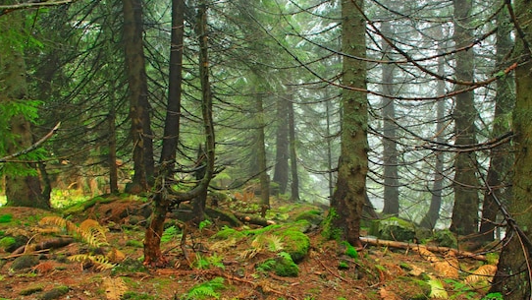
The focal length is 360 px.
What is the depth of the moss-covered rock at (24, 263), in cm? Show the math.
Endpoints: (10, 266), (39, 259)
True span: about 37.6 cm
Apparent span = sqrt((39 - 10)^2 + (266 - 259)^2) = 30 px
Distance from the camera = focal length * true span / apparent span = 360 * 37.6 / 30 = 451.2 cm
